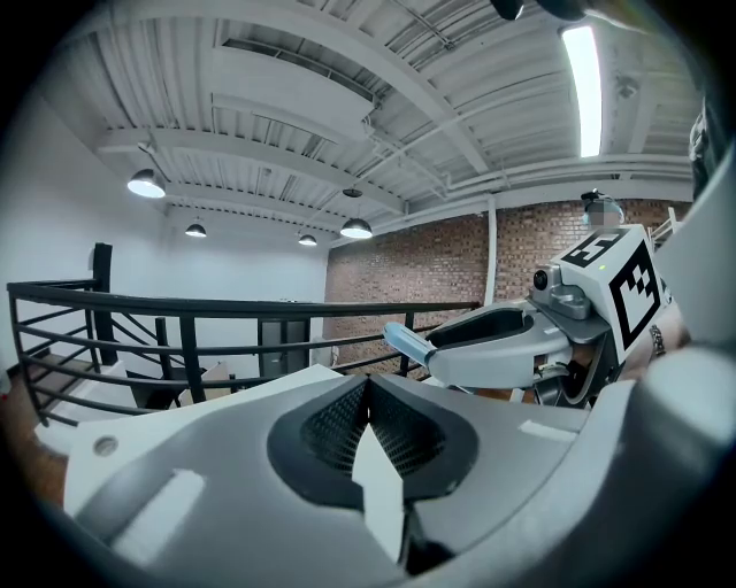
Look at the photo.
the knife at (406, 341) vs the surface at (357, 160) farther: surface at (357, 160)
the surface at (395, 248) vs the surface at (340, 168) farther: surface at (395, 248)
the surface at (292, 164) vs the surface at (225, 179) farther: surface at (225, 179)
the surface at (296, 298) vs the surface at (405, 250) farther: surface at (296, 298)
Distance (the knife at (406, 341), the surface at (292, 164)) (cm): 306
